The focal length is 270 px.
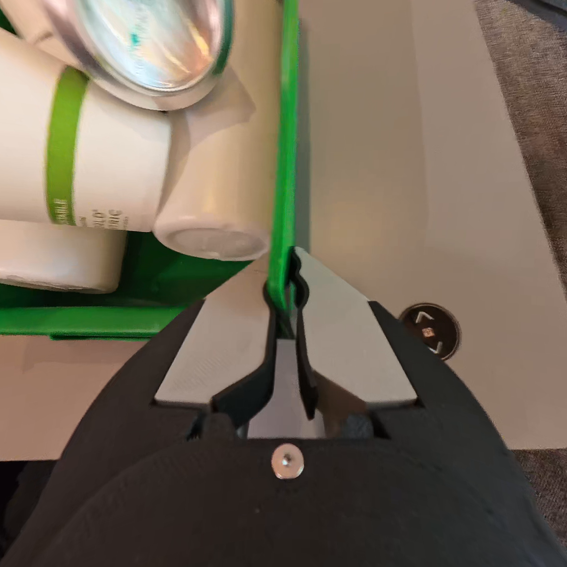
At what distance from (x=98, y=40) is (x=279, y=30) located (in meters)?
0.11

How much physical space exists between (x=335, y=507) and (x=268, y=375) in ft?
0.11

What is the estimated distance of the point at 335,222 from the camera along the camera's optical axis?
0.19m

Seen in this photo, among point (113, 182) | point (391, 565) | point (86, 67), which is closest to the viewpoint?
point (391, 565)

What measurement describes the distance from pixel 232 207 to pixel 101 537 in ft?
0.36

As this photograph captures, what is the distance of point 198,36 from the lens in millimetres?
103

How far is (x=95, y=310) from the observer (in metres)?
0.16

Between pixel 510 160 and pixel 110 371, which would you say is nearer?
pixel 510 160

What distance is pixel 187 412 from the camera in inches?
2.47

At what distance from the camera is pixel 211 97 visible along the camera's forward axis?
0.13 m

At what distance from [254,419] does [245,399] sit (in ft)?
0.38

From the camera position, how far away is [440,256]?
6.68 inches

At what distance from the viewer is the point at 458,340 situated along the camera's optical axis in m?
0.16

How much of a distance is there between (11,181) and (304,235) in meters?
0.15

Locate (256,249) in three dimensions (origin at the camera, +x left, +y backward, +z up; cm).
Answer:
(1.4, -14.6, 1.9)

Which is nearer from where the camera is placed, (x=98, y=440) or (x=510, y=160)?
(x=98, y=440)

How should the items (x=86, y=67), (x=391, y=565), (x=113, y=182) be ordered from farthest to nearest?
(x=113, y=182), (x=86, y=67), (x=391, y=565)

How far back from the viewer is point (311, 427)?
0.17 metres

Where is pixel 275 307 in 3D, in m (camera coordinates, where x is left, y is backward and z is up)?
(0.003, -0.108, -0.009)

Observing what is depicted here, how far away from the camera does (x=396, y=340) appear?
0.08 m

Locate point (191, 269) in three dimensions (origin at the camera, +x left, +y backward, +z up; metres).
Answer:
(0.065, -0.194, 0.011)

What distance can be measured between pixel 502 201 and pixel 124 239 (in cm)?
24.9

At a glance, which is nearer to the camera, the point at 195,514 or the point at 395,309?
the point at 195,514
